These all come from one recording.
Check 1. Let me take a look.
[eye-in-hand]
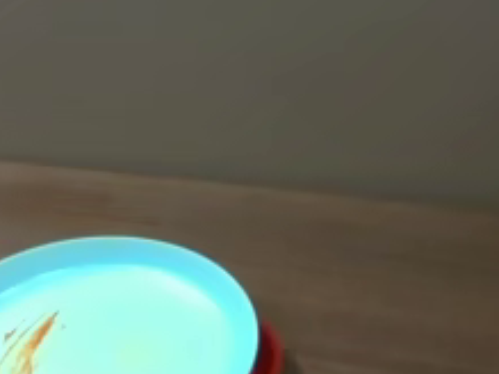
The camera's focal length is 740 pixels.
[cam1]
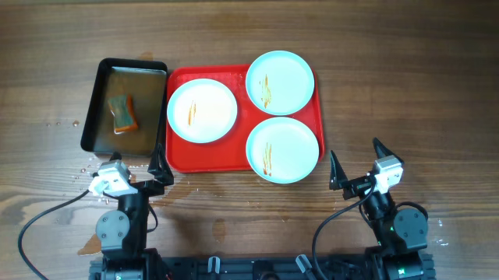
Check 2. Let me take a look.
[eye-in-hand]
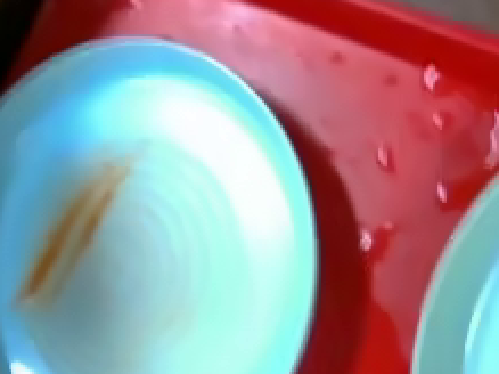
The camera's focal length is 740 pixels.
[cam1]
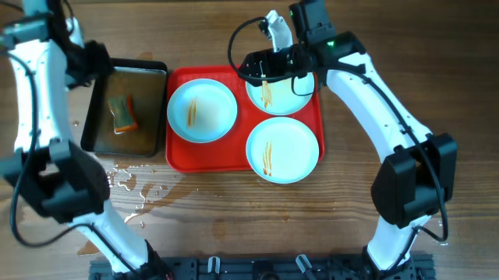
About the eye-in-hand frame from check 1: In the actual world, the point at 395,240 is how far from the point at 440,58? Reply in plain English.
Roughly 5.8 in in a straight line.
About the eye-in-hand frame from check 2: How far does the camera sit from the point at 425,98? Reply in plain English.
Maybe 10.5 in.
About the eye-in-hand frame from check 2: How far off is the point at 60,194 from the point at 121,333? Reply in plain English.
About 2.7 in, straight-line.
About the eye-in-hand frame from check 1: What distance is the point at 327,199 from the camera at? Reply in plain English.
The camera is 24.6 in from the point at 327,199.
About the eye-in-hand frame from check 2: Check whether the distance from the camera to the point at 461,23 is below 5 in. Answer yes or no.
no
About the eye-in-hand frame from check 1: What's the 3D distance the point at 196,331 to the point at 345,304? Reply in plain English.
Looks like 4.3 in.
